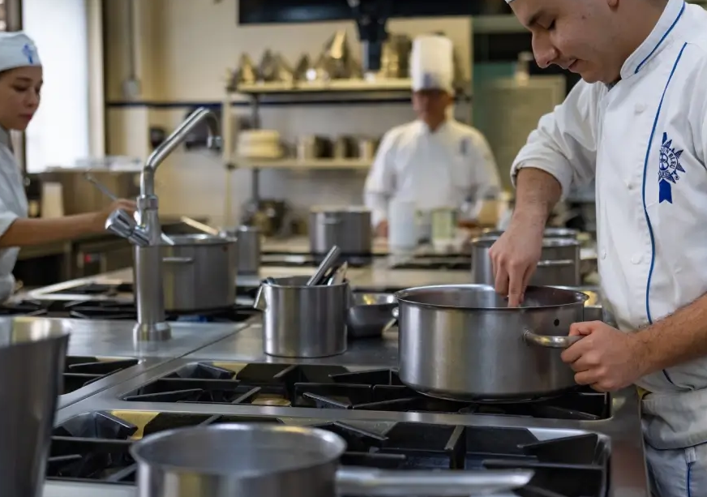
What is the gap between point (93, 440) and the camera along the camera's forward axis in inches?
45.1

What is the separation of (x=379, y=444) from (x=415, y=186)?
3.92 metres

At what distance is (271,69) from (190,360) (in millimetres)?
4628

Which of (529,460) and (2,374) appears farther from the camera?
(529,460)

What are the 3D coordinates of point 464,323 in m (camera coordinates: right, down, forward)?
(0.15, 0.10, 1.31)

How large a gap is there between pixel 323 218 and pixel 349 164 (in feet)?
8.62

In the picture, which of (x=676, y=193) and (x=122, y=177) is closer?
(x=676, y=193)

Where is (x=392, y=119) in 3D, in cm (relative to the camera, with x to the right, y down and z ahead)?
(26, -85, 645)

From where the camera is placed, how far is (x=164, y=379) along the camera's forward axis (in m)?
1.53

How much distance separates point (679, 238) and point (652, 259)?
5 centimetres

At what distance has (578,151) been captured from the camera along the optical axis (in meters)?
1.81

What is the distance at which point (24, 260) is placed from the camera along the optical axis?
14.7ft

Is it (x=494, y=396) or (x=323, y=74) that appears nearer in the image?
(x=494, y=396)

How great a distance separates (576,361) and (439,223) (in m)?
2.65

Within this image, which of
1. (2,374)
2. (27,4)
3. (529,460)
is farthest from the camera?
(27,4)

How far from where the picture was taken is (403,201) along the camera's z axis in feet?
12.8

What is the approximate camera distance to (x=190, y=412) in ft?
4.20

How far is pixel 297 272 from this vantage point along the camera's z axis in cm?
303

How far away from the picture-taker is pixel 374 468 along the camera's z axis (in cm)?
101

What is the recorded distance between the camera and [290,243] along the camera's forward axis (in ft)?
14.2

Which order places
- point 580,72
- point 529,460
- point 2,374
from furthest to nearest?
point 580,72
point 529,460
point 2,374

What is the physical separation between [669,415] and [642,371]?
18 centimetres

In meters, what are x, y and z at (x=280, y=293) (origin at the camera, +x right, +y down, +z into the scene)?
(-0.13, 0.08, 1.71)
